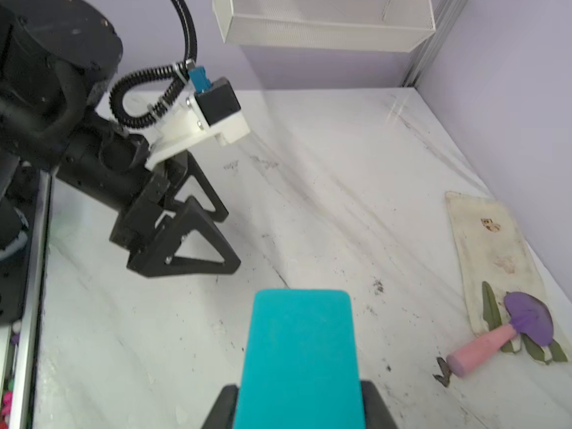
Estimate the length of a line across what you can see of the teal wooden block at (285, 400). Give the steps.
True size ≈ 2.9 cm
Edges: (238, 399), (362, 402)
Size in pixels = sqrt((362 - 238)^2 + (402 - 399)^2) = 124 px
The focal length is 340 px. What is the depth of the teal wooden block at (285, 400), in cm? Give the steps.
Depth = focal length * true size / size in pixels = 340 * 2.9 / 124 = 8.0 cm
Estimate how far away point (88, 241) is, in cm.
41.0
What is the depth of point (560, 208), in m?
0.541
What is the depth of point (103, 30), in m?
0.221
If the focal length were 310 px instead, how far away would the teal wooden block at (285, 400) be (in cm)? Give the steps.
Depth = focal length * true size / size in pixels = 310 * 2.9 / 124 = 7.2 cm
